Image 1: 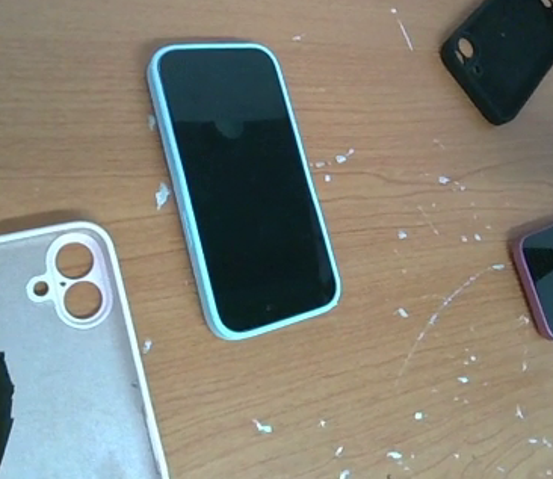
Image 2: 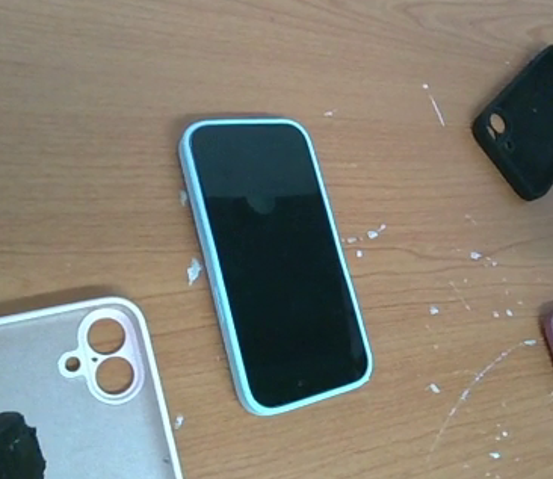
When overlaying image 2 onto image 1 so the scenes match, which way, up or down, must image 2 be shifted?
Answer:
up
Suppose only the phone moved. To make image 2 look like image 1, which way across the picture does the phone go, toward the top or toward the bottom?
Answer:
toward the top
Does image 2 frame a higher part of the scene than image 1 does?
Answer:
yes
